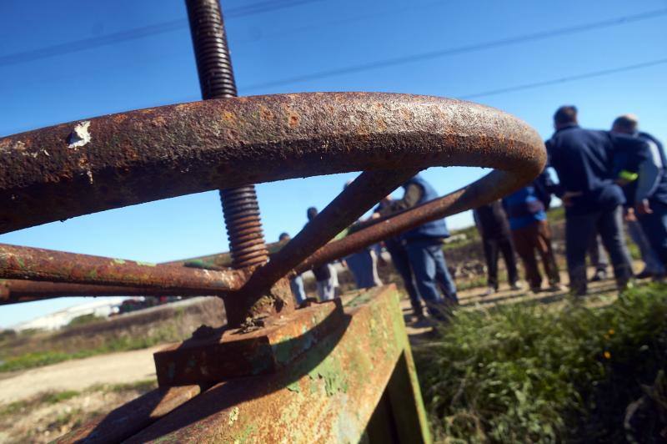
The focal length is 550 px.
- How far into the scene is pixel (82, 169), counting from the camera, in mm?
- About 1543 mm.
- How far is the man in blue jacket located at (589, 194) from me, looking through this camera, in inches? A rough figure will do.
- Around 194 in.
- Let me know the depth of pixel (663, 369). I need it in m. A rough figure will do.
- Roughly 3.37 m.
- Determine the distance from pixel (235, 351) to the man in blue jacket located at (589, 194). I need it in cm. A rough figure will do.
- My estimate is 396 cm.
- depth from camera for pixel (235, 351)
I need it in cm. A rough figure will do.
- The depth is 212 cm.
